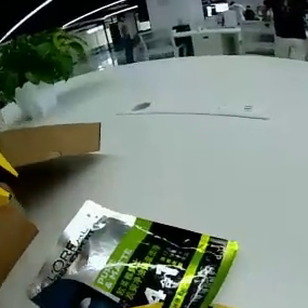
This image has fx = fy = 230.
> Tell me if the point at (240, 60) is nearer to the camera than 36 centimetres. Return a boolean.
False
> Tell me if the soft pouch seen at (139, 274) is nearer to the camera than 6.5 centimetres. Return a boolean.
False
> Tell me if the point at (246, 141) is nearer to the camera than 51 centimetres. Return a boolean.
True
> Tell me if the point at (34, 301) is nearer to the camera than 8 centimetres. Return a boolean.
False
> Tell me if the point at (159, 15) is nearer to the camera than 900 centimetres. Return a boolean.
True
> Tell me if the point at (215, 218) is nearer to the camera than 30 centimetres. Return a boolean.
True
